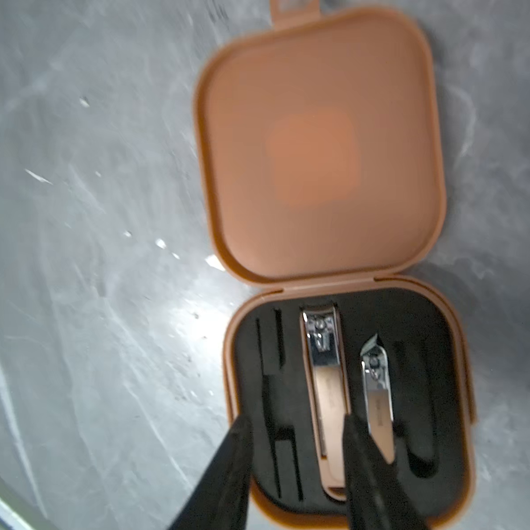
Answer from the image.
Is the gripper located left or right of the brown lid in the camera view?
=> left
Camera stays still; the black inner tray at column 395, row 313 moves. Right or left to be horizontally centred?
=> left
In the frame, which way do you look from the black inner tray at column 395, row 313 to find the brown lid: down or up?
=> up
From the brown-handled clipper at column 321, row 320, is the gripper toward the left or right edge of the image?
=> left
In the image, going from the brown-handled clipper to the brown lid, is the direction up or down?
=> up
